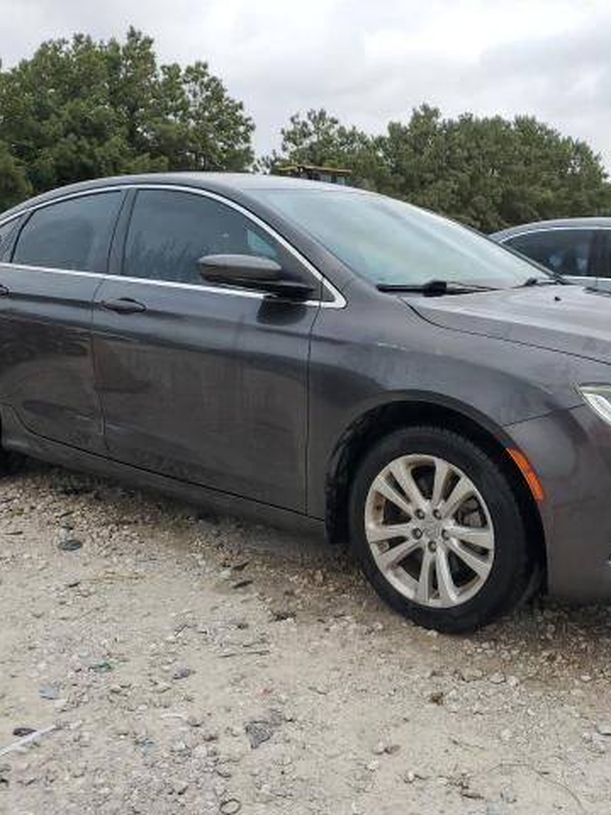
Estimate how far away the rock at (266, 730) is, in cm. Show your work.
Edges: (247, 738), (283, 715)
Real size: about 12.2 cm
Apparent size = sqrt((283 - 247)^2 + (738 - 715)^2) = 43 px
Focal length: about 930 px
Depth = focal length * real size / apparent size = 930 * 12.2 / 43 = 263.9 cm
